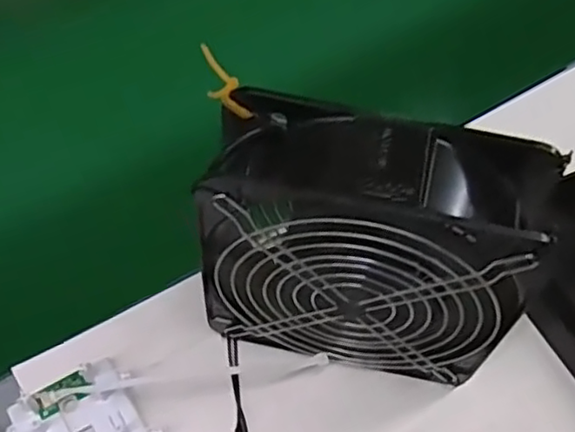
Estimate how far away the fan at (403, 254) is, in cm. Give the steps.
Edge pixels: (194, 192), (539, 264)
Physical size ≈ 17.5 cm
Size in pixels = √((539 − 194)² + (264 − 192)²) = 352 px
Focal length ≈ 660 px
Distance from the camera = focal length × physical size ÷ size in pixels = 660 × 17.5 ÷ 352 = 32.8 cm
